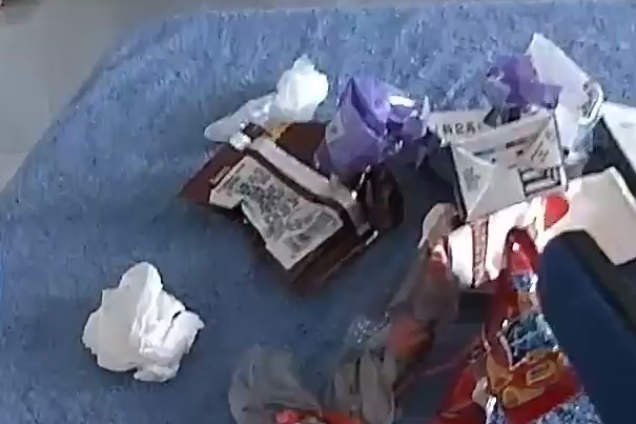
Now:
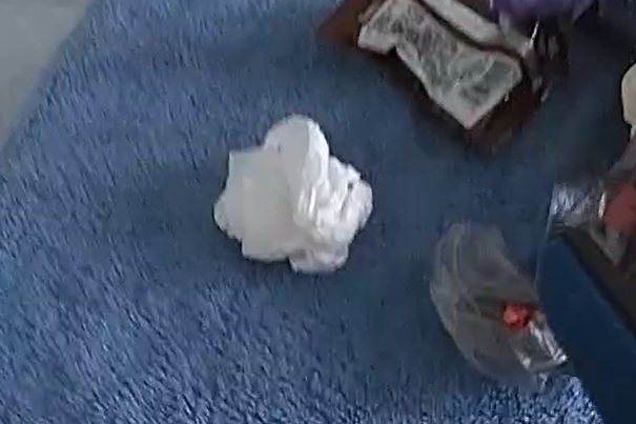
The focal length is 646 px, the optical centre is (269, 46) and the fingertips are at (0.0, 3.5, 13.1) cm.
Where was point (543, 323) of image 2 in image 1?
out of view
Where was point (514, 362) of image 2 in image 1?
out of view
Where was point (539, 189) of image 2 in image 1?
[345, 319]
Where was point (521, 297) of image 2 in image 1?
[303, 404]
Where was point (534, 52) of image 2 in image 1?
[358, 202]
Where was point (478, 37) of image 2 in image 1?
[316, 191]
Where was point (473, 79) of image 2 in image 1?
[301, 228]
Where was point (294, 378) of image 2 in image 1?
out of view
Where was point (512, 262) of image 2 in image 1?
[297, 377]
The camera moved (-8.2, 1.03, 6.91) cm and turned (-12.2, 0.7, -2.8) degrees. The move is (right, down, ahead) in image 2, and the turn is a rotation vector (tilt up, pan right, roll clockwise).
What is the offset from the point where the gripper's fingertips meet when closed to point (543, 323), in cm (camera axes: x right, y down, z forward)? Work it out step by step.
Same point in image 1: out of view, so can't triangulate
Estimated depth ≈ 18.5 cm
Right of the camera ≈ 9.0 cm
Down from the camera ≈ 9.1 cm
Offset = (right, down, depth) - fingertips = (9.0, 9.1, 18.5) - (0.0, 3.5, 13.1) = (9.0, 5.6, 5.4) cm
Between the fingers? no
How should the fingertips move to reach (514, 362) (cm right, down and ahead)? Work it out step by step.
Same point in image 1: out of view, so can't triangulate
Estimated depth ≈ 18.0 cm
Right of the camera ≈ 7.9 cm
Down from the camera ≈ 10.2 cm
Offset = (right, down, depth) - fingertips = (7.9, 10.2, 18.0) - (0.0, 3.5, 13.1) = (7.9, 6.7, 4.9) cm
Between the fingers? no
